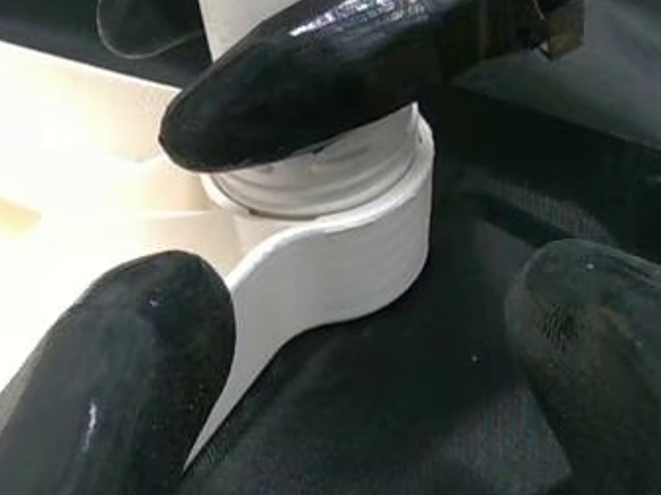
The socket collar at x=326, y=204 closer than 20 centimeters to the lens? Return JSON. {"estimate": true}
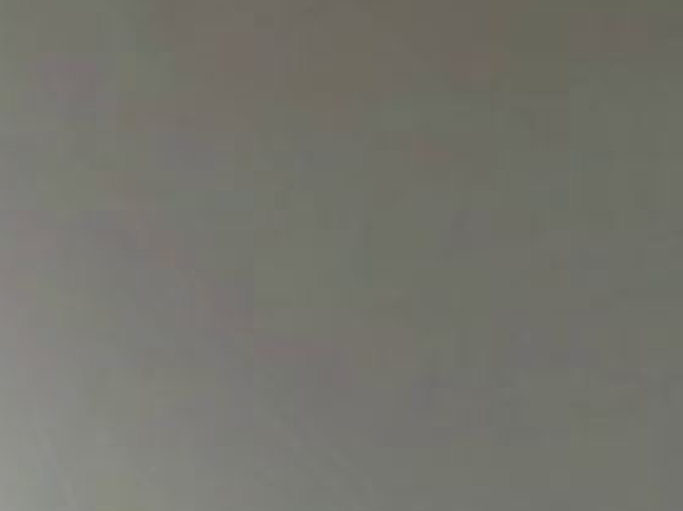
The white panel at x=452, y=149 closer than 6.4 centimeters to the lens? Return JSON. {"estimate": true}
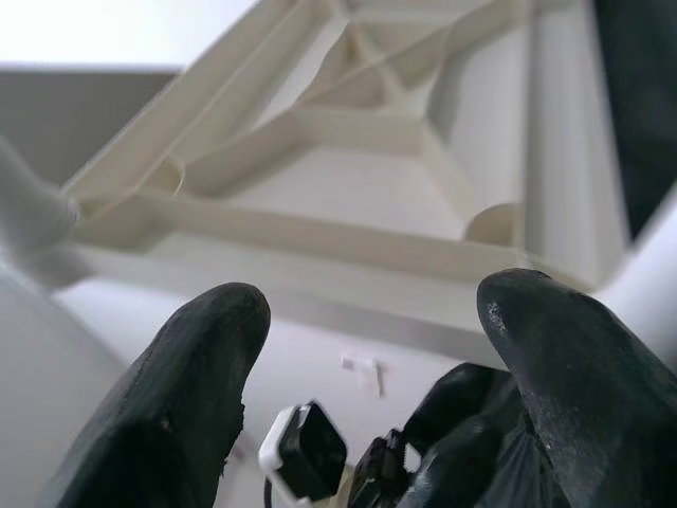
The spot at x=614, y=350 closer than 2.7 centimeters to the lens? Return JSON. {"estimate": false}
